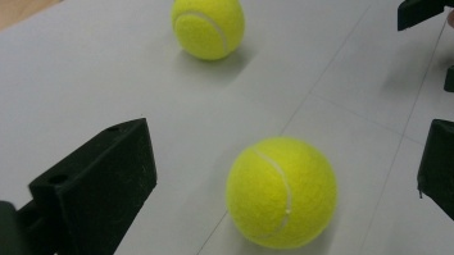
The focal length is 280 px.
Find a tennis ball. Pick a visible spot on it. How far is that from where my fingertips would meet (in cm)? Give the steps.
Where the fingertips would meet: at (281, 141), depth ≈ 10.8 cm
Tennis ball: at (281, 187), depth ≈ 14.0 cm
Ahead = object depth - fingertip depth = 14.0 - 10.8 = 3.2 cm
Right of the fingertips ≈ 0.2 cm
Down from the fingertips ≈ 2.2 cm
Total distance = √(ahead² + right² + down²) = √(3.2² + 0.2² + 2.2²) = 3.9 cm
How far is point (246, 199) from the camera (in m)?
0.14
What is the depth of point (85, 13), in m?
0.30
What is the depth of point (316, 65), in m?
0.29
